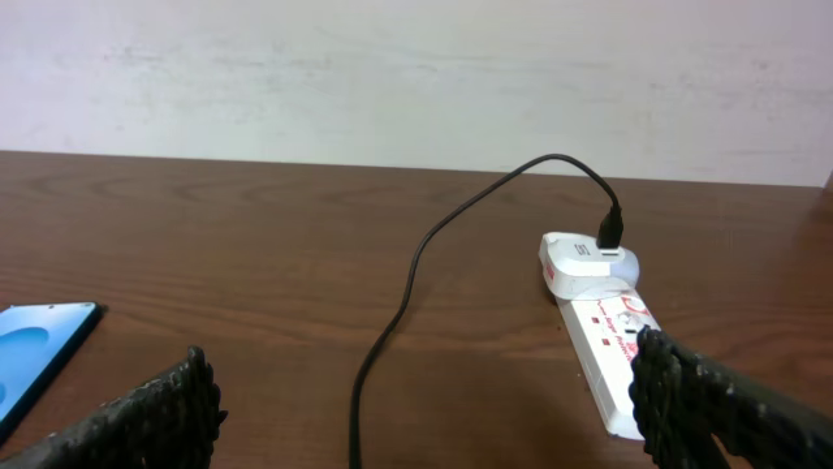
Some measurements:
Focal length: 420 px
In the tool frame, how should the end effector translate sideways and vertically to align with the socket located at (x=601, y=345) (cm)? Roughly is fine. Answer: right by 13 centimeters; down by 12 centimeters
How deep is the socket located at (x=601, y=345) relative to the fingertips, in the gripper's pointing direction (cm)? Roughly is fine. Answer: 16 centimeters
